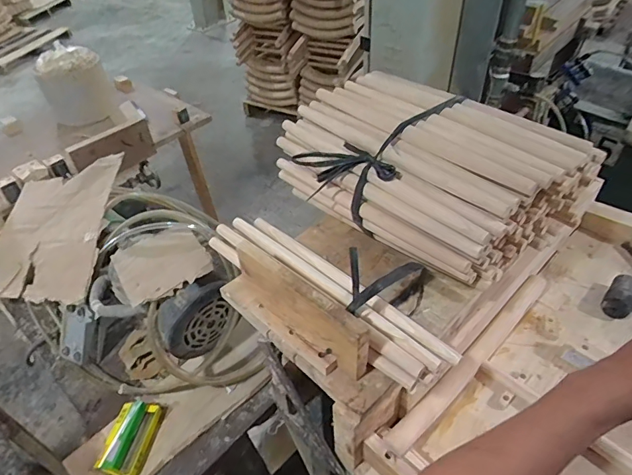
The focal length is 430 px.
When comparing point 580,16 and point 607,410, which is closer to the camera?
point 607,410

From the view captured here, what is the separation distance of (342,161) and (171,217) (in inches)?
15.63

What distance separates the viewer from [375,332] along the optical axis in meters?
0.571

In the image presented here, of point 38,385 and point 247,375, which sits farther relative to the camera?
point 38,385

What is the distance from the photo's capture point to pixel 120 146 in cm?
130.9

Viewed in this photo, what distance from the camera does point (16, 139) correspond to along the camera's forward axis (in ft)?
5.046

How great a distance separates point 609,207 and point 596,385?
29.53 inches

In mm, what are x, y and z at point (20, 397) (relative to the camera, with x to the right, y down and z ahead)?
(-1144, 621, 1673)

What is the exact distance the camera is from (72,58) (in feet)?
4.654

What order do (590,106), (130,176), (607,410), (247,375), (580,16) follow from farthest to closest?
(580,16)
(590,106)
(130,176)
(247,375)
(607,410)

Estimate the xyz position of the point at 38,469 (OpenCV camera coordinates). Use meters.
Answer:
(-0.816, 0.682, 1.269)

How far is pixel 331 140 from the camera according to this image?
2.424 feet

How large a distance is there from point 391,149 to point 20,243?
895 mm

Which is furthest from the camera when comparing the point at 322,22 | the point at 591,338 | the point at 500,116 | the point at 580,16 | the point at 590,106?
the point at 322,22

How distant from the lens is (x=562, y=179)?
58.2 centimetres

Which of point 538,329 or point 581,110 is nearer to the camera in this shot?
point 538,329

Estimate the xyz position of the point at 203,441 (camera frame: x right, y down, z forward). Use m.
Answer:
(-0.215, 0.391, 0.826)

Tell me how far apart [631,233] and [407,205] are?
60.4cm

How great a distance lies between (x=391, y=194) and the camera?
2.128ft

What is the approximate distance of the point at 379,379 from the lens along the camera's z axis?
571 millimetres

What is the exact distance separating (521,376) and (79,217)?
938 millimetres

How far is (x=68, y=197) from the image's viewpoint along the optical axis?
996 mm

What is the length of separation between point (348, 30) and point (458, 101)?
6.604 ft
